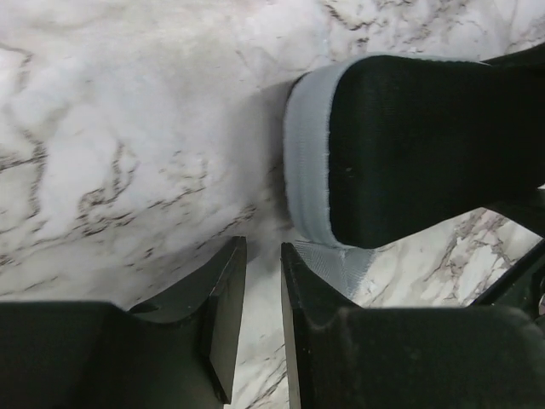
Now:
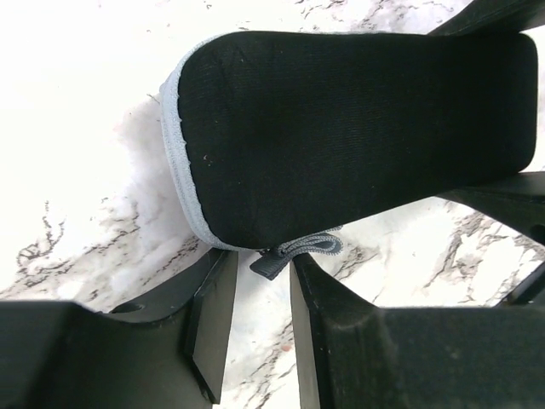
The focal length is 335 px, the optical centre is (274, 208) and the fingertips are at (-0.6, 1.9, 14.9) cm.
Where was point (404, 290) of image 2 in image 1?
[408, 283]
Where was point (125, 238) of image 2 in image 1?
[189, 196]
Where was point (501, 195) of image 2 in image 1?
[528, 207]
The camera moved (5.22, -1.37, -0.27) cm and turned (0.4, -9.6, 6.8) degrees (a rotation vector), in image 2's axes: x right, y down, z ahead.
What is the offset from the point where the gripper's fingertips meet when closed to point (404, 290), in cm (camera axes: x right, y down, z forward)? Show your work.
Same point in image 1: (408, 283)
Lens distortion: small
Without the rotation = (408, 283) rotated by (-0.4, 9.6, -6.8) degrees = (488, 271)
Disparity in x = 488 - 404 = 84 px
Pixels from centre = 488 - 274 = 214 px
Depth = (focal length * move right - pixels from centre * move ahead) / disparity = (335 * 5.22 - 214 * (-0.27)) / 84 = (1748.7 - (-57.78)) / 84 = 1806.48 / 84 = 21.5 cm
Right of the camera = (x - centre x) * depth / focal length = (404 - 274) * 21.5 / 335 = 8.3 cm
Down from the camera = (y - centre y) * depth / focal length = (290 - 208) * 21.5 / 335 = 5.3 cm
From the fingertips = (right, down, depth) - fingertips = (8.3, 5.3, 21.5) - (-0.6, 1.9, 14.9) = (8.9, 3.4, 6.6) cm
Between the fingers? no
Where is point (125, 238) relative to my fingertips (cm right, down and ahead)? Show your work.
Same point in image 1: (189, 196)
Lens distortion: small
Without the rotation = (189, 196) rotated by (-0.4, 9.6, -6.8) degrees = (246, 205)
Disparity in x = 246 - 125 = 121 px
Pixels from centre = 246 - 274 = -28 px
Depth = (focal length * move right - pixels from centre * move ahead) / disparity = (335 * 5.22 - (-28) * (-0.27)) / 121 = (1748.7 - 7.56) / 121 = 1741.14 / 121 = 14.4 cm
Right of the camera = (x - centre x) * depth / focal length = (125 - 274) * 14.4 / 335 = -6.4 cm
Down from the camera = (y - centre y) * depth / focal length = (238 - 208) * 14.4 / 335 = 1.3 cm
From the fingertips = (right, down, depth) - fingertips = (-6.4, 1.3, 14.4) - (-0.6, 1.9, 14.9) = (-5.8, -0.6, -0.5) cm
Between the fingers? no
